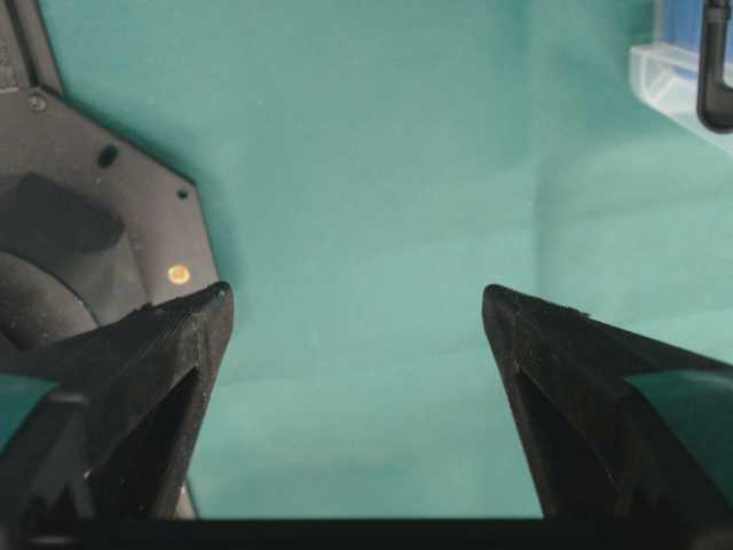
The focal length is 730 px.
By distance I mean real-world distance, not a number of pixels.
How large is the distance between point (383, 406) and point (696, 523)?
0.384m

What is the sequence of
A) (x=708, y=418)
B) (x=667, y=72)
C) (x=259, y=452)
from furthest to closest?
(x=259, y=452), (x=667, y=72), (x=708, y=418)

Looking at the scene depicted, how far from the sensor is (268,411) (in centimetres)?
45.8

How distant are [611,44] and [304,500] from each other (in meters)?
0.341

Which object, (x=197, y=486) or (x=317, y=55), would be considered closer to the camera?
(x=317, y=55)

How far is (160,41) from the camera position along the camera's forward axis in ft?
1.164

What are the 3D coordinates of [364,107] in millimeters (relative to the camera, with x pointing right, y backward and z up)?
(6, -378, 84)

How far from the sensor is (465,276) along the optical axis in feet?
1.405

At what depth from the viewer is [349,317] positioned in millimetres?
433

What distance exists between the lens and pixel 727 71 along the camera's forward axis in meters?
0.300

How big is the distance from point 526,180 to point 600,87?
0.203 feet

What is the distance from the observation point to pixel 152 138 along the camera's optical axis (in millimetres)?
375

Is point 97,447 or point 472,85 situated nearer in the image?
point 97,447

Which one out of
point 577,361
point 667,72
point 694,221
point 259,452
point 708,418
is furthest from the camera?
point 259,452

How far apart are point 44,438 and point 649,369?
3.25 inches

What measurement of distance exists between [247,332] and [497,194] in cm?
16.5

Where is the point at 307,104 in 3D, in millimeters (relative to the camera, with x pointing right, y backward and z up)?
(-24, -375, 85)

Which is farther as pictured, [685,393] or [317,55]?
[317,55]

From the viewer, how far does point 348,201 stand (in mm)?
400

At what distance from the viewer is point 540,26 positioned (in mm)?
369

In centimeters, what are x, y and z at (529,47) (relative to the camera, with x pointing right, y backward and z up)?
(9.0, -37.3, 11.4)

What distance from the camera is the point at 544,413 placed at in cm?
13.7

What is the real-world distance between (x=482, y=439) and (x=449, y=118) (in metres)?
0.219
